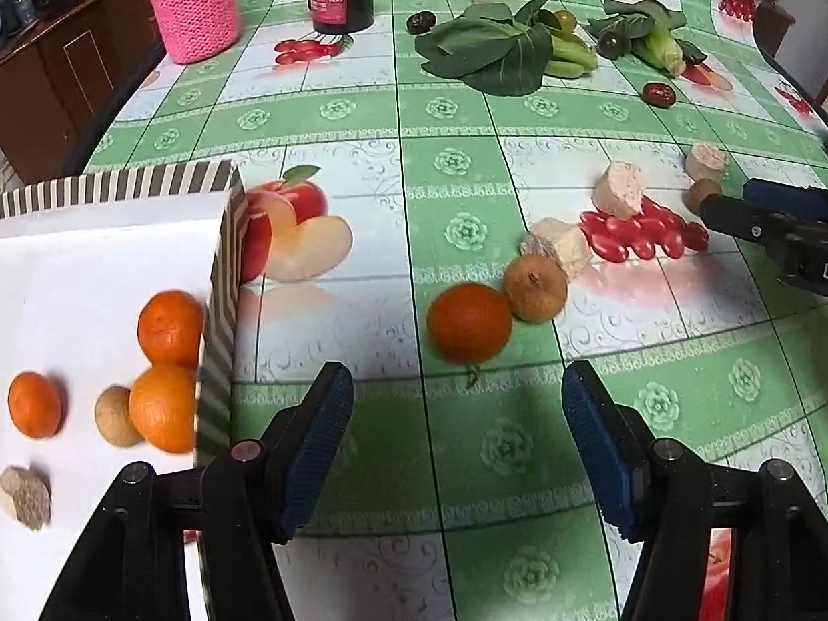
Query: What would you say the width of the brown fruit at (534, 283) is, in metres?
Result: 0.025 metres.
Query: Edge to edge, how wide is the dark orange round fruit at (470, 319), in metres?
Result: 0.030 metres.
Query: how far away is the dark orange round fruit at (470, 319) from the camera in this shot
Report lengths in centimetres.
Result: 14.2 centimetres.
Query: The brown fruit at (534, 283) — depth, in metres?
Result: 0.155 metres.
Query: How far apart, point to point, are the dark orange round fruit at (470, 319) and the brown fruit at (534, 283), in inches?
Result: 1.2 inches.
